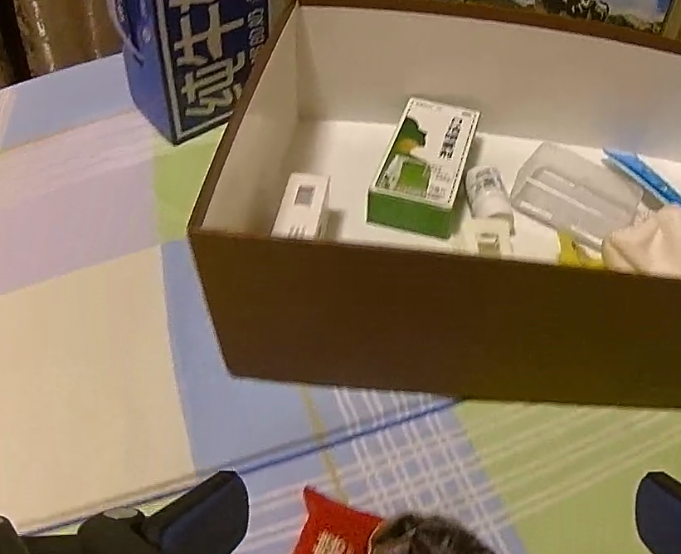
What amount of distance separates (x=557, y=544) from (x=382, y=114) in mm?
346

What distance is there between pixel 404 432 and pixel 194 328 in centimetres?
14.1

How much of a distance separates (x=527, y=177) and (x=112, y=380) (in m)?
0.32

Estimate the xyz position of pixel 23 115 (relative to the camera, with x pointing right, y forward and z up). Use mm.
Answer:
(-306, 522, 156)

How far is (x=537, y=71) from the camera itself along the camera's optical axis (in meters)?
0.43

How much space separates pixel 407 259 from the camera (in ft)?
0.82

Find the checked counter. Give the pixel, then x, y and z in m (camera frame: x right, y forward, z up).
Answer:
(44,340), at (-0.192, 0.364, -0.036)

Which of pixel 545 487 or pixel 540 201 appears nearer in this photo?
pixel 545 487

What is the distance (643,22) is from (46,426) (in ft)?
1.79

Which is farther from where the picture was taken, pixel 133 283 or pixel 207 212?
pixel 133 283

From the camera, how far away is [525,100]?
17.91 inches

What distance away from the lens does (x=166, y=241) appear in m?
0.42

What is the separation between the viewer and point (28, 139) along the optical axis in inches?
19.61

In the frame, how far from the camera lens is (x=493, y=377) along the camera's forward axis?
0.32m

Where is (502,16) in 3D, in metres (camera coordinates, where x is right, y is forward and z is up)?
(0.108, 0.403, 0.188)

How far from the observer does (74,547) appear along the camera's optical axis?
88mm

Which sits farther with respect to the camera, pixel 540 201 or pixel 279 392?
pixel 540 201

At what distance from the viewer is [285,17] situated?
39.6 centimetres
